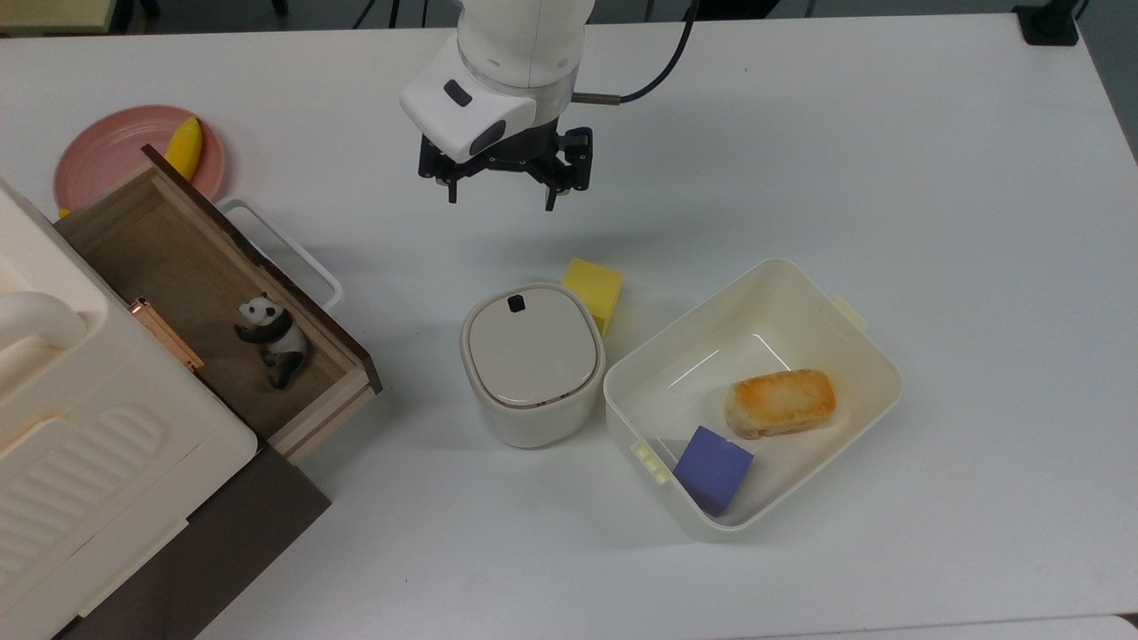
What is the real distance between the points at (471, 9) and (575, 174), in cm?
22.2
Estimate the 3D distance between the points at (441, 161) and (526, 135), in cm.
12.7
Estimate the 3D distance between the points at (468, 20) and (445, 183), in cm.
22.2
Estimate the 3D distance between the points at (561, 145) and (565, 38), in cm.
16.3
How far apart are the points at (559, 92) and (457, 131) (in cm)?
7.7
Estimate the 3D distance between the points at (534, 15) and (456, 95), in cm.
9.4
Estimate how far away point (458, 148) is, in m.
0.533
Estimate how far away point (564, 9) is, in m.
0.469
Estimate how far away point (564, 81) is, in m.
0.543
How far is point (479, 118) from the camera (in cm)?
53.3
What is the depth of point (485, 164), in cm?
65.8
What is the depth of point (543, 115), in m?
0.564
